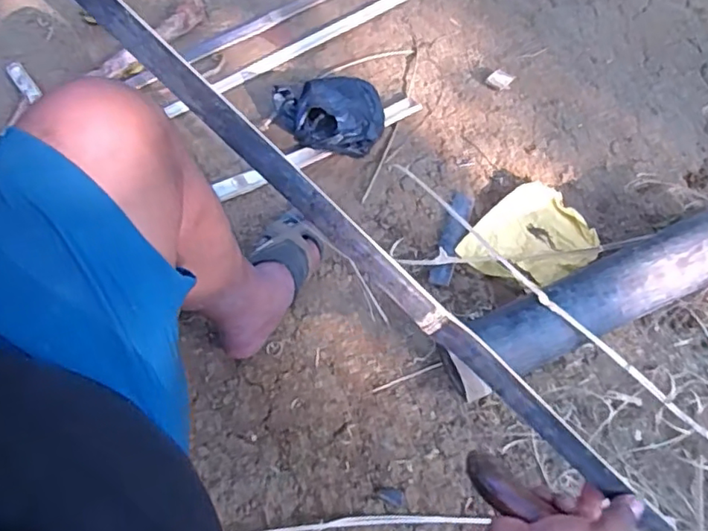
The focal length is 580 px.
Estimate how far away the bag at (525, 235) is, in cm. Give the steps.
Opposite edges: (477, 271), (561, 193)
Actual size ≈ 17.7 cm
Size in pixels = sqrt((561 - 477)^2 + (271 - 193)^2) = 115 px
Distance from the camera = focal length * actual size / size in pixels = 580 * 17.7 / 115 = 89.3 cm
